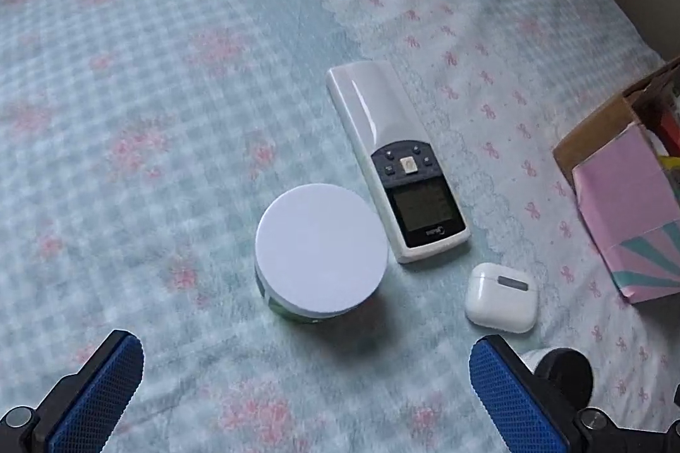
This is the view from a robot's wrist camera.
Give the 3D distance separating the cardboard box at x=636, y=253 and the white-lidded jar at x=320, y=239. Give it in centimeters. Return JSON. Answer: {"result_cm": 28}
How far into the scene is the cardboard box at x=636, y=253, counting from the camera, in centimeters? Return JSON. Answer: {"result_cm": 24}
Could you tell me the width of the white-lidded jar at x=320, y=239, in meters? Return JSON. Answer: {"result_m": 0.07}
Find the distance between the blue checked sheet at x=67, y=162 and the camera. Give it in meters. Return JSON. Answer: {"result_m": 0.24}
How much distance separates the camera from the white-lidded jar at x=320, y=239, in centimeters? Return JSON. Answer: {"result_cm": 20}
